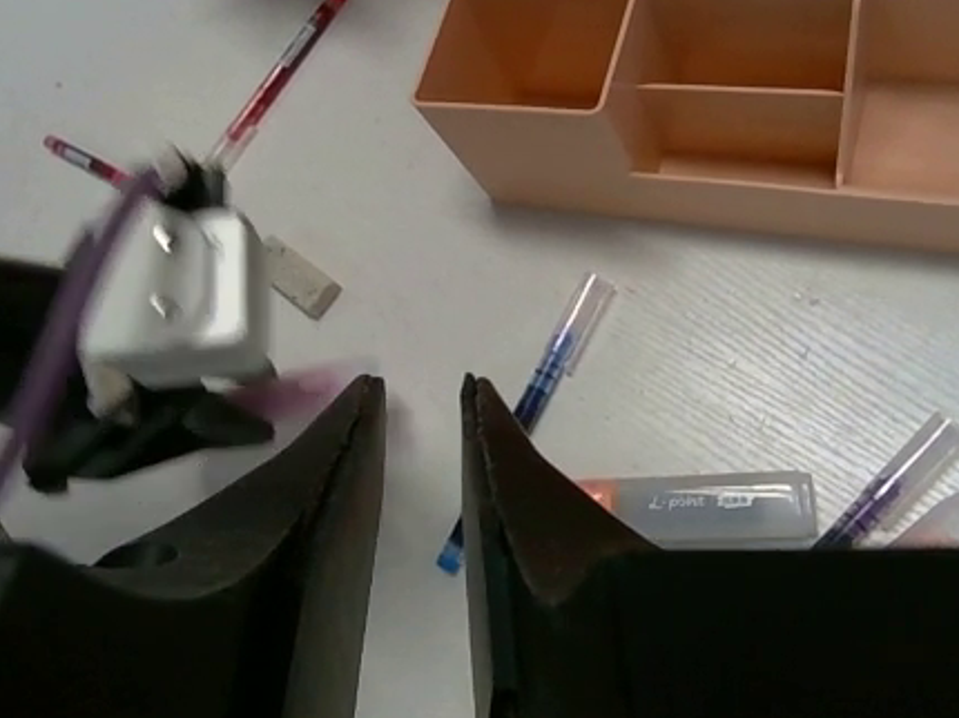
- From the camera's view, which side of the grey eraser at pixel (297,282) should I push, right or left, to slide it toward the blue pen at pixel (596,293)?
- Left
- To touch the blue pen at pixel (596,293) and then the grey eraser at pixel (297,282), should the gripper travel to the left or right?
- Left
